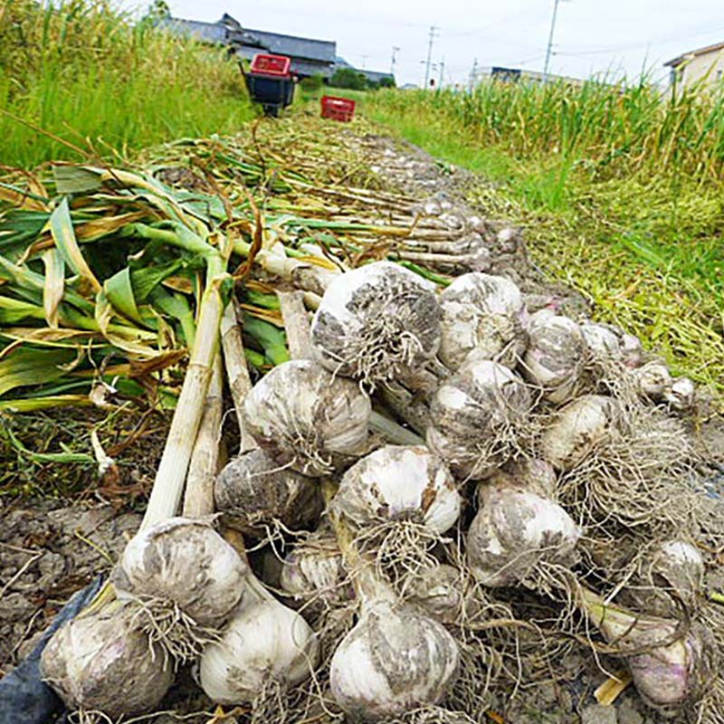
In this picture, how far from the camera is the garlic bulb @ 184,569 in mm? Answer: Approximately 508 millimeters.
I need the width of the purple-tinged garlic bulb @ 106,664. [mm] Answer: Approximately 66 millimeters.
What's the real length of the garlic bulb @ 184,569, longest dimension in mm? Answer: Approximately 64 millimeters.
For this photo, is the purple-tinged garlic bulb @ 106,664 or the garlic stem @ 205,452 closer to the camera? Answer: The purple-tinged garlic bulb.
